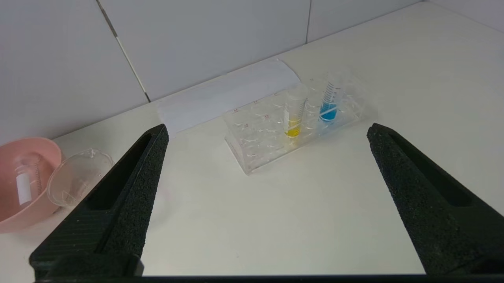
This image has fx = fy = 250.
longest extent of the white paper sheet @ (191, 107): 0.303 metres
the pink bowl @ (18, 218) camera range: 0.333 metres
the blue-liquid tube @ (333, 93) vs the white paper sheet @ (191, 107) closest: the blue-liquid tube
the blue-liquid tube @ (333, 93) to the pink bowl @ (18, 218) dist: 0.473 metres
